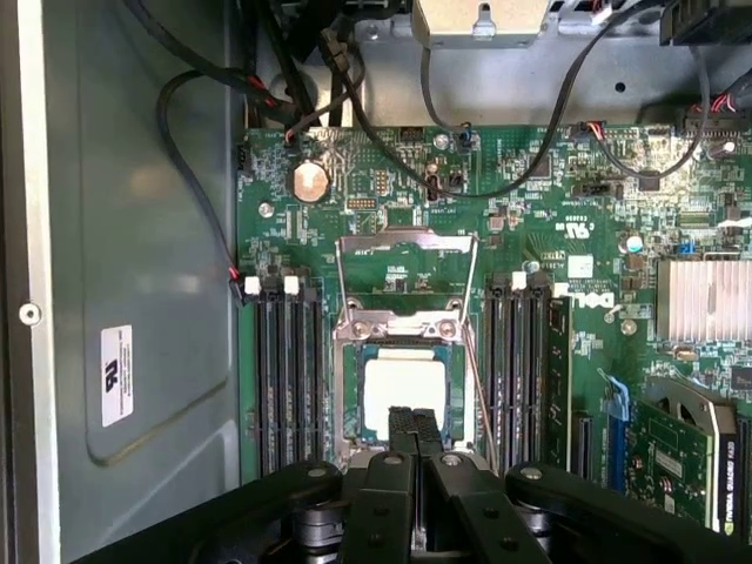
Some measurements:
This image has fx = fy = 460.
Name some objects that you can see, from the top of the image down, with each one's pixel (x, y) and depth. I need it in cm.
1. black cable: [247, 22]; 25.2 cm
2. black cable: [346, 25]; 25.0 cm
3. black cable: [296, 88]; 25.1 cm
4. black cable: [705, 95]; 21.3 cm
5. black cable: [280, 111]; 21.7 cm
6. black cable: [309, 120]; 22.0 cm
7. silver heat sink: [698, 301]; 23.4 cm
8. green motherboard: [588, 319]; 24.7 cm

